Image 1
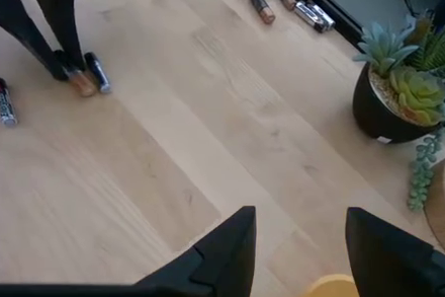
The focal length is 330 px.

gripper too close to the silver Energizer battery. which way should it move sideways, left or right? left
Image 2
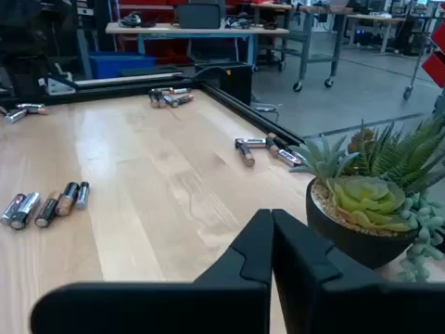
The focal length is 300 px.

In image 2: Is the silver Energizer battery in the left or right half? left
